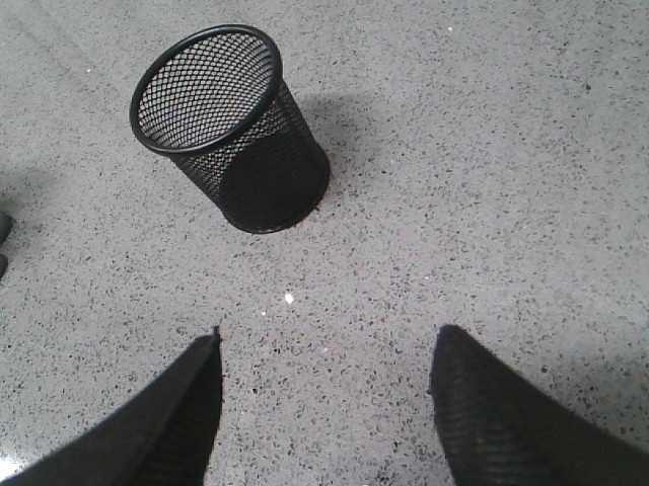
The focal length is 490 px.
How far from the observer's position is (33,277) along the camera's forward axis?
0.375 meters

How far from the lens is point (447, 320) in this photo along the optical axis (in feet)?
0.872

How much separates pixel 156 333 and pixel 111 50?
12.35 inches

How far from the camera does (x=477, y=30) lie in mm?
357

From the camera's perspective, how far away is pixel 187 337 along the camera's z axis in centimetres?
31.0

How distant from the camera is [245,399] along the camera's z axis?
279mm

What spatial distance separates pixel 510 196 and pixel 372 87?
0.134 meters

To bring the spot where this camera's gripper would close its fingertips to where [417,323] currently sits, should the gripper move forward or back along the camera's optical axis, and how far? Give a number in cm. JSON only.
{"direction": "forward", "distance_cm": 15.3}

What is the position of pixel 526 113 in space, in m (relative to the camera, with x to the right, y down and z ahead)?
(0.123, -0.074, 0.311)

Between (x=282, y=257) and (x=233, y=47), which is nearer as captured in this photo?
(x=233, y=47)

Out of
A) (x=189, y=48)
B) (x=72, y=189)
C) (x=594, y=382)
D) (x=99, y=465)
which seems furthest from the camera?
(x=72, y=189)

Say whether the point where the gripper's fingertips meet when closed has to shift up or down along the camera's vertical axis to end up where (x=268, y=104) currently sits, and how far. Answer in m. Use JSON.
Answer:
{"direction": "up", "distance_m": 0.095}

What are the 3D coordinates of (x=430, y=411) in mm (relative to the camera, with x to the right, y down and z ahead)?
(51, 89, 247)

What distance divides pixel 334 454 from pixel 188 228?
7.20 inches

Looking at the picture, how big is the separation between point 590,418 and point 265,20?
0.385 meters

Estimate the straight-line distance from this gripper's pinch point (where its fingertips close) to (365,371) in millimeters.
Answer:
156

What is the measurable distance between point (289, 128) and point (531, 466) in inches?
9.12

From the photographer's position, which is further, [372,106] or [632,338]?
[372,106]

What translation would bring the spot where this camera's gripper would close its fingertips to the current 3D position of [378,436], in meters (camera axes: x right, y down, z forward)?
(0.024, 0.070, 0.132)

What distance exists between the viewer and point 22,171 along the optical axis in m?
0.440

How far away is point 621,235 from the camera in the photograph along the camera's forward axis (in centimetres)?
25.9

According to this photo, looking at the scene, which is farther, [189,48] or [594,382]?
[189,48]

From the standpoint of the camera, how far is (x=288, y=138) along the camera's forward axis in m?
0.276

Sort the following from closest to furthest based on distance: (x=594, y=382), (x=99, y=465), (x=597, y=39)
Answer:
(x=99, y=465) < (x=594, y=382) < (x=597, y=39)

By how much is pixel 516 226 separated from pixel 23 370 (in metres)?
0.330

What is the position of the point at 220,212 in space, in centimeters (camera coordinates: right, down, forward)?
(-7.6, -1.4, 34.9)

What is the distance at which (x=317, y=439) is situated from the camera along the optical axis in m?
0.257
